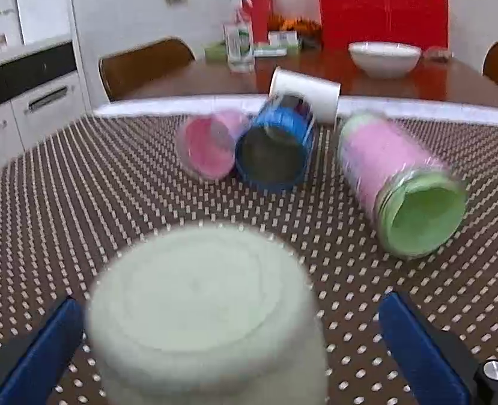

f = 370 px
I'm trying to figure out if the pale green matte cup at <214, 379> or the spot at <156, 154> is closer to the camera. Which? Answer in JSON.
{"answer": "pale green matte cup at <214, 379>"}
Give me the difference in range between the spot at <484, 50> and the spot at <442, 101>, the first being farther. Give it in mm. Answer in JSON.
{"answer_mm": 555}
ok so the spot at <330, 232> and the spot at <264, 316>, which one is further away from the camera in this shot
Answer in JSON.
{"answer": "spot at <330, 232>"}
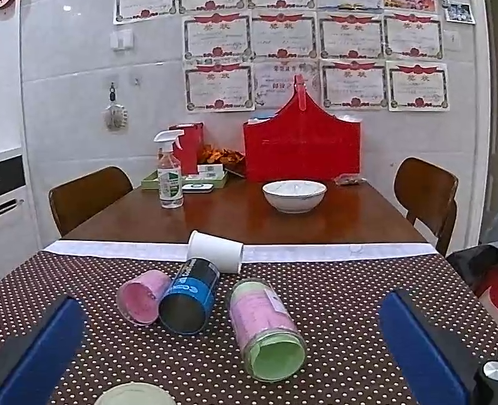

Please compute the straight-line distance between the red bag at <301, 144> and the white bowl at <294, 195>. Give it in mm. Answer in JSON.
{"answer_mm": 412}
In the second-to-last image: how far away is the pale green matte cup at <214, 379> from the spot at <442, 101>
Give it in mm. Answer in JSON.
{"answer_mm": 634}
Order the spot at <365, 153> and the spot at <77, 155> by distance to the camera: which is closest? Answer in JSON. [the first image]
{"answer": "spot at <365, 153>"}
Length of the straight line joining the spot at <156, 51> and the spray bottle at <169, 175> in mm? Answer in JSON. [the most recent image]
{"answer_mm": 704}
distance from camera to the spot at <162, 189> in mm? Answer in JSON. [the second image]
{"answer_mm": 1037}
